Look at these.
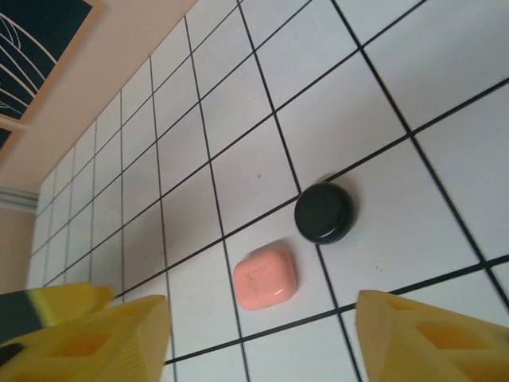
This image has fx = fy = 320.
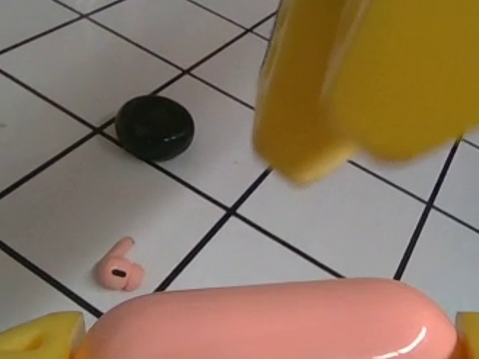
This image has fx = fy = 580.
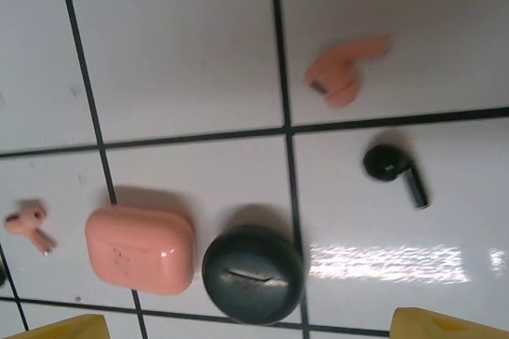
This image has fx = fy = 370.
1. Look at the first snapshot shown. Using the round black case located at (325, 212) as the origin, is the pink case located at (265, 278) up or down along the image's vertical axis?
down
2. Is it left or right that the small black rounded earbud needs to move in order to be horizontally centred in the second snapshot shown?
right
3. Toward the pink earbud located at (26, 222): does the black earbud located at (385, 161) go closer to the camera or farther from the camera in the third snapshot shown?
farther
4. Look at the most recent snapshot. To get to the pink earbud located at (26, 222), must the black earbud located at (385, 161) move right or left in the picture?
left
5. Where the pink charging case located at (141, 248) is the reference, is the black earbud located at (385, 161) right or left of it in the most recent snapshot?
right
